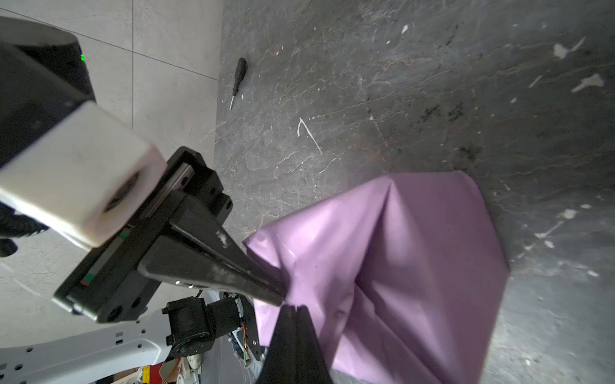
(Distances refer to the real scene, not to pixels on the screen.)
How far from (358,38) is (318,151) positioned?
128 mm

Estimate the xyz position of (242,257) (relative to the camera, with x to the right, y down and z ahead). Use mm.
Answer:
(-31, 36, 129)

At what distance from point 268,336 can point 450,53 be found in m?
0.248

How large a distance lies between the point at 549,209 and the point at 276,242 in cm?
17.6

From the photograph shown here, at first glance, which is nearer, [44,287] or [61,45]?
[61,45]

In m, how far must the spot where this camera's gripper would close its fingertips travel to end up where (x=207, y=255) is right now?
0.061

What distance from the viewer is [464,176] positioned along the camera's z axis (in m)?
0.163

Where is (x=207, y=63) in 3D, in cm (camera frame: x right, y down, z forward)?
(-24.6, -34.0, 60.7)

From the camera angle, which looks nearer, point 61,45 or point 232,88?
point 61,45

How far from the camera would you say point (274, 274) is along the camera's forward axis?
141 mm

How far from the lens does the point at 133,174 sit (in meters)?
0.065

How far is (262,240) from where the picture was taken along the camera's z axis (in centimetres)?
15.1

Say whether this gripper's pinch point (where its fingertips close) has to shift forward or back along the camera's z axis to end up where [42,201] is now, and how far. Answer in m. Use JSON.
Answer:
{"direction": "back", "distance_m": 0.042}

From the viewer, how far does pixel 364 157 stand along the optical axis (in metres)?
0.239

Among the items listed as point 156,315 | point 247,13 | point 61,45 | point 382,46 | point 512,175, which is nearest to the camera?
point 61,45

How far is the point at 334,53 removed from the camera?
0.879ft

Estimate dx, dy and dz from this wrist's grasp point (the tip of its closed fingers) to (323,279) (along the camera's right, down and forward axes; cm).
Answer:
(1.4, -1.4, 0.2)

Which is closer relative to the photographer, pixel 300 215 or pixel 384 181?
pixel 384 181

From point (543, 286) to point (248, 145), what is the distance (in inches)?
16.60

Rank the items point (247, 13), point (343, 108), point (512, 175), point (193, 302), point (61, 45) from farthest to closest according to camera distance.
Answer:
point (247, 13), point (193, 302), point (343, 108), point (512, 175), point (61, 45)

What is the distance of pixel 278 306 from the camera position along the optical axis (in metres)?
0.132

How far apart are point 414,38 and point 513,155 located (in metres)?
0.126

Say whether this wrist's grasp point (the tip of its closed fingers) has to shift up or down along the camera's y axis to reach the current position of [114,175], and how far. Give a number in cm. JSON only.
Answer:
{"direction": "up", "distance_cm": 5.5}

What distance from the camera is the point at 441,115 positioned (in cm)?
18.2

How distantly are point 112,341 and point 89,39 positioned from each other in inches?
21.99

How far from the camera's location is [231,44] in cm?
49.6

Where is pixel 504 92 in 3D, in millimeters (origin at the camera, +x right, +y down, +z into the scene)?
(149, -67, 153)
